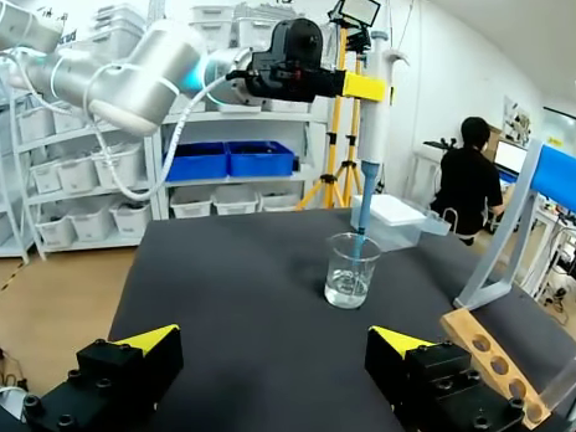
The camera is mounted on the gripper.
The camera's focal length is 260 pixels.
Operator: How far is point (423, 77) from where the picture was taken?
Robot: 228.6 cm
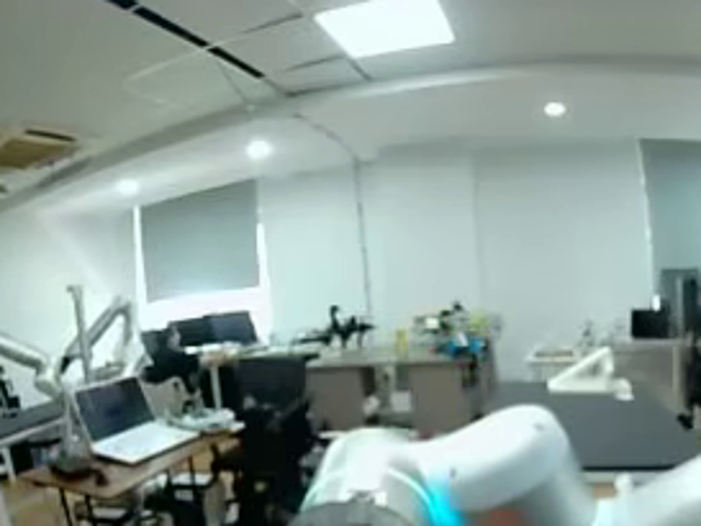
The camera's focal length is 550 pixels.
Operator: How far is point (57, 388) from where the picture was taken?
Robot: 223.9 cm
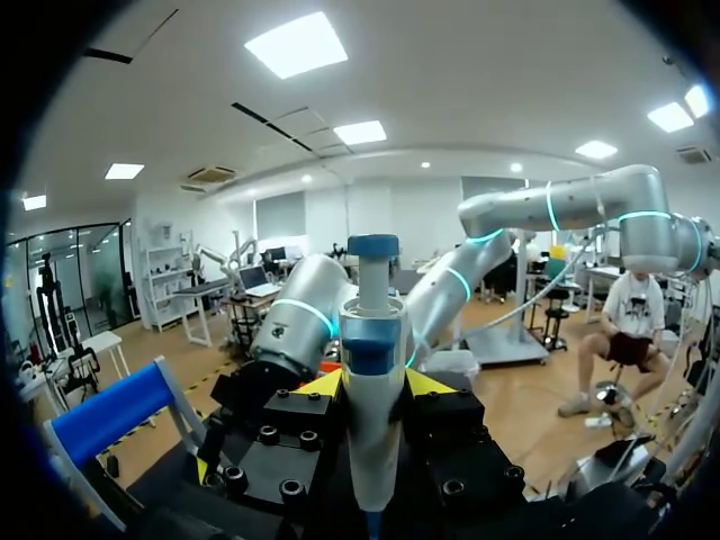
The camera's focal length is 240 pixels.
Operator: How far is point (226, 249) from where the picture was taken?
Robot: 505.4 cm
